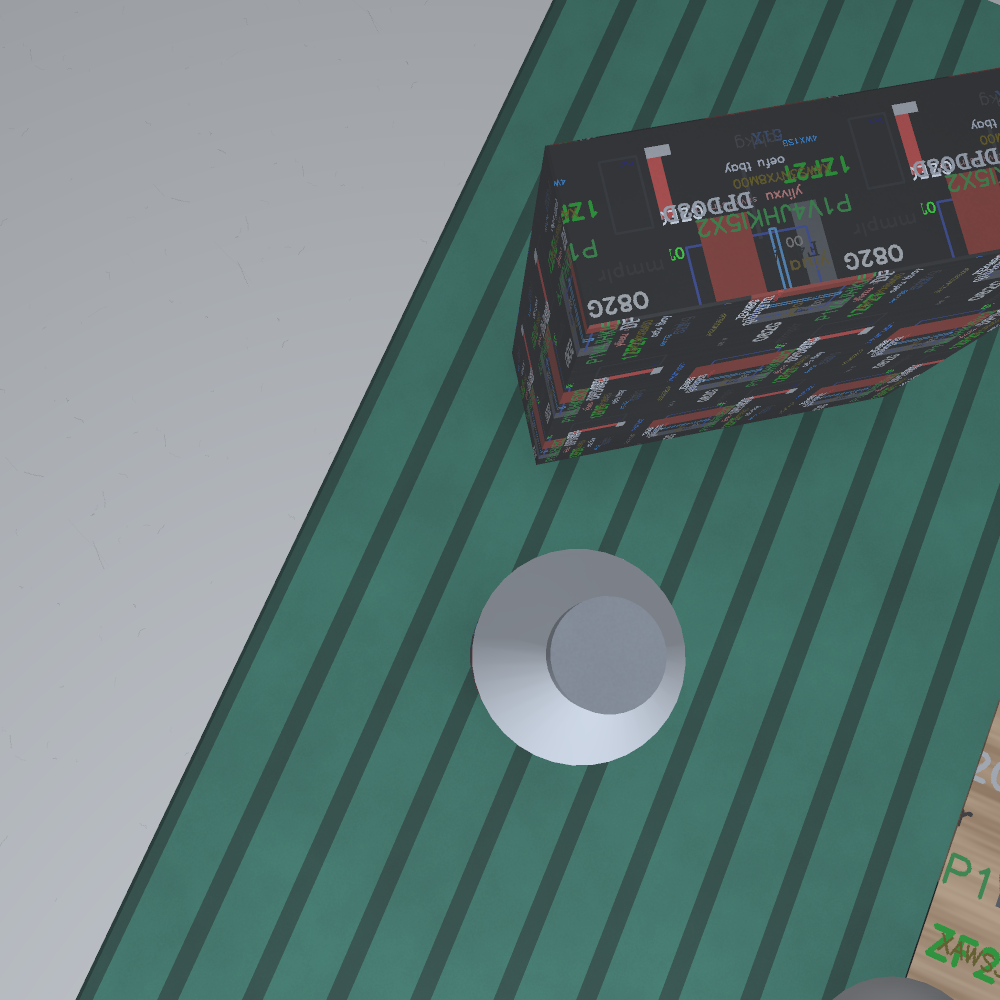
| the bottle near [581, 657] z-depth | 241 mm |
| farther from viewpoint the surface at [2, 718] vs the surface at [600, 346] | the surface at [2, 718] |
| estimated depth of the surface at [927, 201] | 277 mm |
